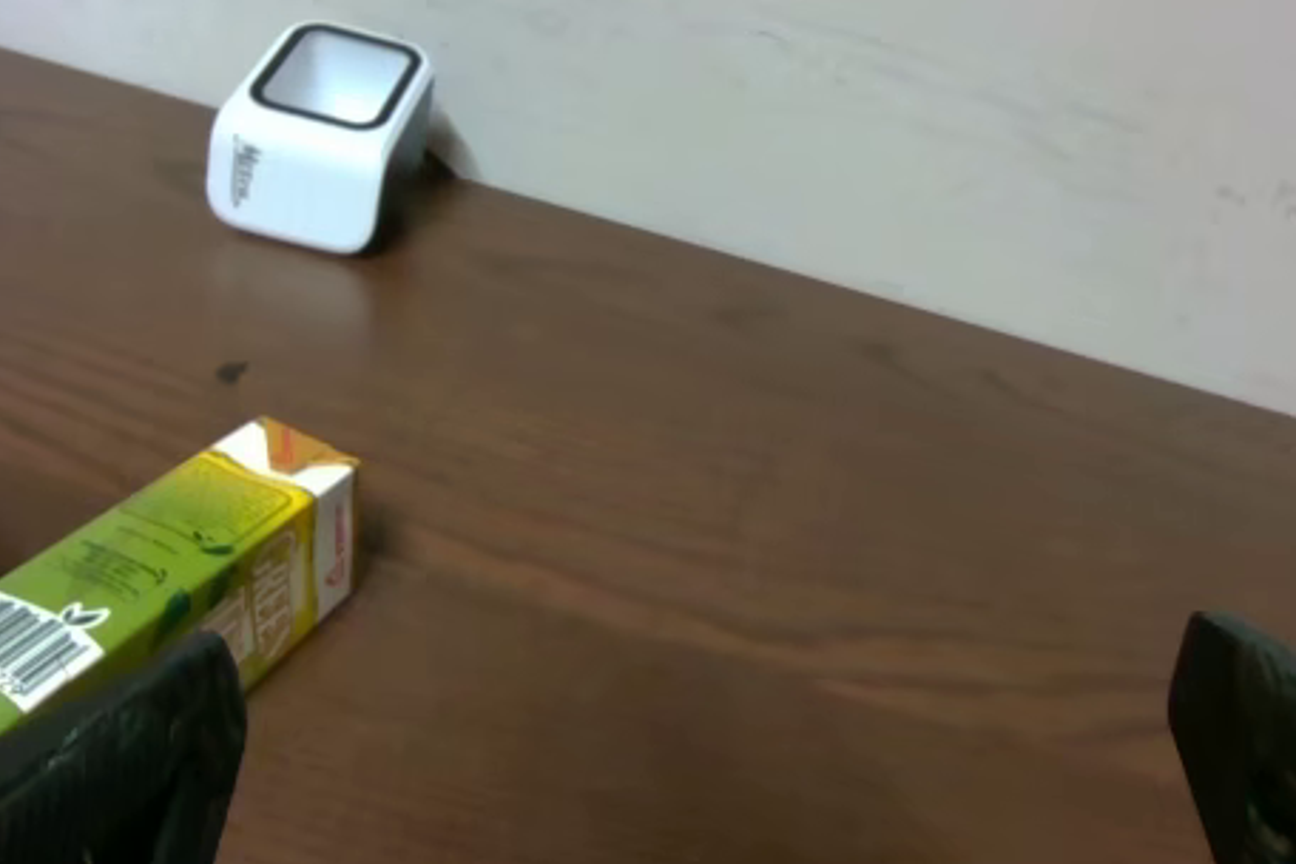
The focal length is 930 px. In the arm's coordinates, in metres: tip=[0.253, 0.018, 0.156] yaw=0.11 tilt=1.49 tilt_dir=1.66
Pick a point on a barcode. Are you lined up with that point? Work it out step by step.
Barcode: at (1, 640)
Spot straight below the gripper: below the image
Error right in the image ≈ -0.128 m
Error up in the image ≈ 0.074 m
Image right, in the arm's axes = (cos(yaw), sin(yaw)) = (cos(0.11), sin(0.11)) = (0.994, 0.110)
Image up, in the arm's axes = (-sin(yaw), cos(yaw)) = (-0.110, 0.994)
Move = error right × image right + error up × image up = -0.128 × (0.994, 0.110) + 0.074 × (-0.110, 0.994) = (-0.135, 0.059) m
Target = tip + move = (0.253, 0.018) + (-0.135, 0.059) = (0.118, 0.077) m
Distance to move = √((-0.135)² + 0.059²) = 0.147 m
Lined up (within 0.02 m)? 0.147 ≥ 0.02, so no
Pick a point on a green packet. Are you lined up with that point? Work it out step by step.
Green packet: at (217, 555)
Spot straight below the gripper: below the image
Error right in the image ≈ -0.098 m
Error up in the image ≈ 0.111 m
Image right, in the arm's axes = (cos(yaw), sin(yaw)) = (cos(0.11), sin(0.11)) = (0.994, 0.110)
Image up, in the arm's axes = (-sin(yaw), cos(yaw)) = (-0.110, 0.994)
Move = error right × image right + error up × image up = -0.098 × (0.994, 0.110) + 0.111 × (-0.110, 0.994) = (-0.110, 0.100) m
Target = tip + move = (0.253, 0.018) + (-0.110, 0.100) = (0.143, 0.118) m
Distance to move = √((-0.110)² + 0.100²) = 0.149 m
Lined up (within 0.02 m)? 0.149 ≥ 0.02, so no
